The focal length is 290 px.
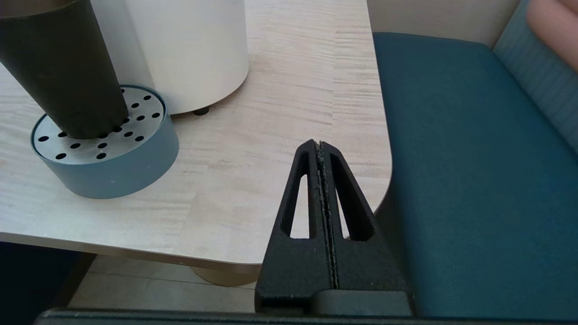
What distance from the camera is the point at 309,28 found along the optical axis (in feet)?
1.73

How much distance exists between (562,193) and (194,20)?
2.671 ft

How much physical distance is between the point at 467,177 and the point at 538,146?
24.3 cm

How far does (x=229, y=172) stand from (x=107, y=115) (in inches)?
4.78

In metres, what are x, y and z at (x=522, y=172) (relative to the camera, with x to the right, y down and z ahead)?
(0.552, 0.024, 0.683)

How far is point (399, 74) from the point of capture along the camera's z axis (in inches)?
37.87

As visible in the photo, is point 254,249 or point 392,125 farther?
point 392,125

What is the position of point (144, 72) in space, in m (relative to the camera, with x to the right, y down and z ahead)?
(-0.151, -0.094, 0.303)

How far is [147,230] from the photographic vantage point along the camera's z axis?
25.4 centimetres

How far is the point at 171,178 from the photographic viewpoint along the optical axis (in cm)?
29.5

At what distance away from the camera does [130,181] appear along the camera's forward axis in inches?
10.62

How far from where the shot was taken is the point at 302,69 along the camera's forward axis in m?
0.44

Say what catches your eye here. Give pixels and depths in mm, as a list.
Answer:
- cup (63,68): 214 mm

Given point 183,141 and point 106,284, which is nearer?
point 183,141

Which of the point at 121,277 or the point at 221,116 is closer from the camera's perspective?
the point at 221,116

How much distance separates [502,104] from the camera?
2.769 ft

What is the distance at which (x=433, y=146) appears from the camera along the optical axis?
742mm

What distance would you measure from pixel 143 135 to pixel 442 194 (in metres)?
0.61
